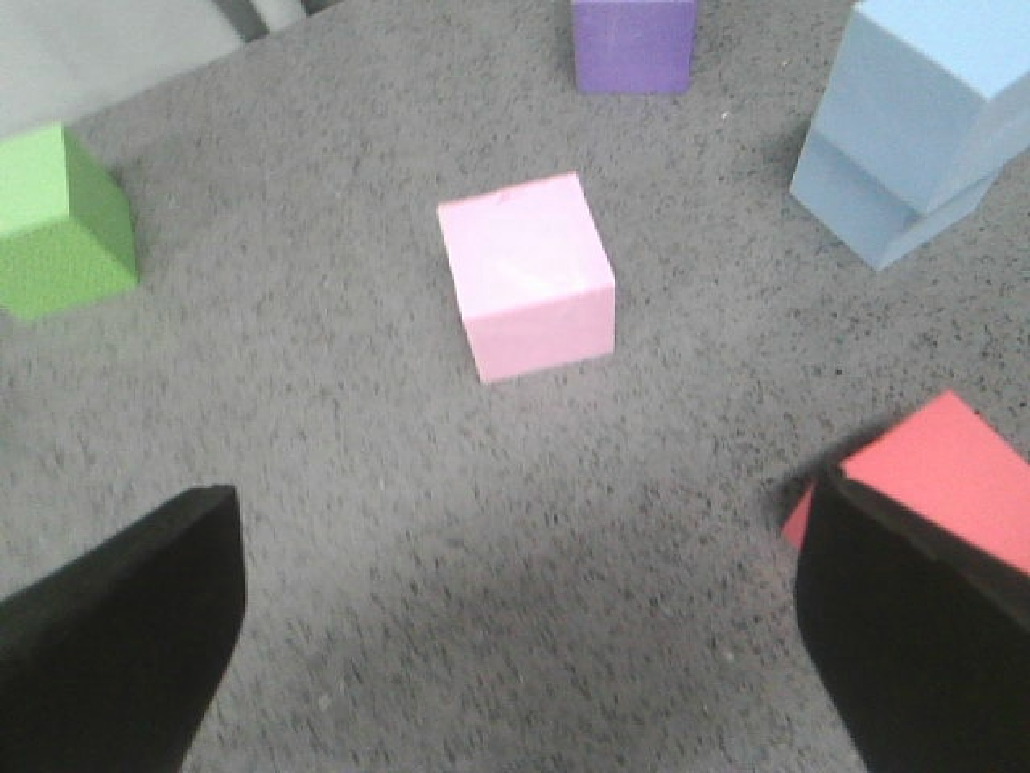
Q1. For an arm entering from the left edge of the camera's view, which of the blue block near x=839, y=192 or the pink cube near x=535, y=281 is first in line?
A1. The pink cube

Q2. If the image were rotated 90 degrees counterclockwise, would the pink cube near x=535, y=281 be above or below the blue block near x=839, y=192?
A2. Below

